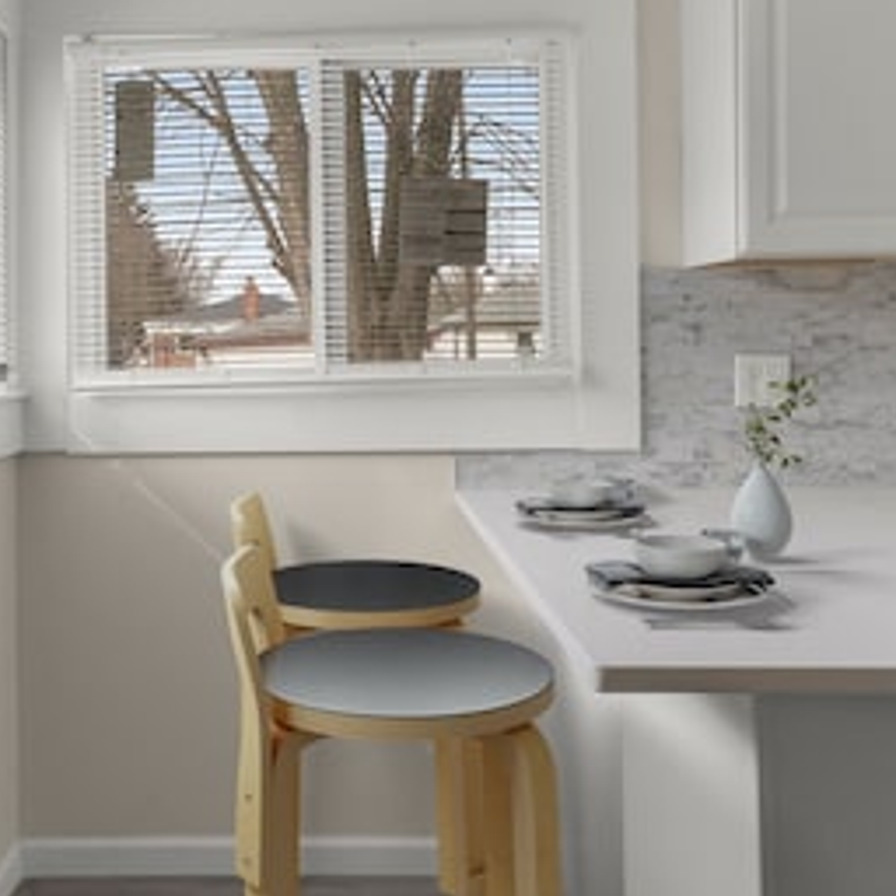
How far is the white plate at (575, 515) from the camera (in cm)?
225.3
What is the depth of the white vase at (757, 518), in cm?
184.7
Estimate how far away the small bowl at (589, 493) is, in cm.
230.3
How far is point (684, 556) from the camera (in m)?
1.579
